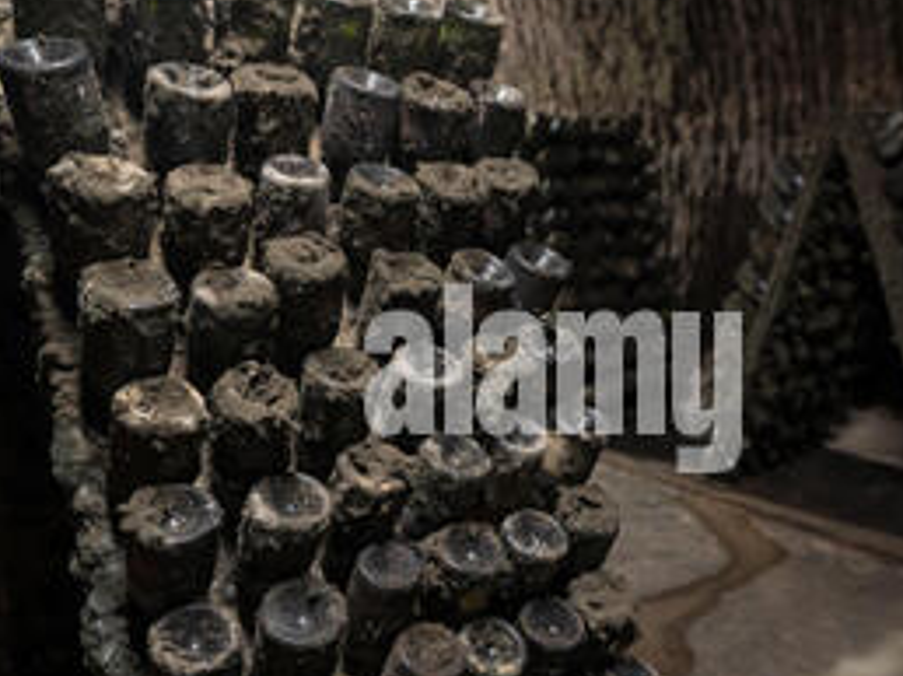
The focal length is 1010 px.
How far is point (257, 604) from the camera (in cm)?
84.3
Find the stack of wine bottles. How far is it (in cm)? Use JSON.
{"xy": [257, 446], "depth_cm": 85.5}
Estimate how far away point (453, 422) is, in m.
0.93
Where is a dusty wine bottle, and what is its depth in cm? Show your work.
Position in the image: (124, 330)
Endpoints: (96, 429), (141, 260)
Size in pixels = √((141 − 96)² + (429 − 260)²) = 175 px
True size ≈ 14.7 cm
Depth = focal length × true size ÷ size in pixels = 1010 × 14.7 ÷ 175 = 84.8 cm
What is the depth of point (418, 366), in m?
0.93
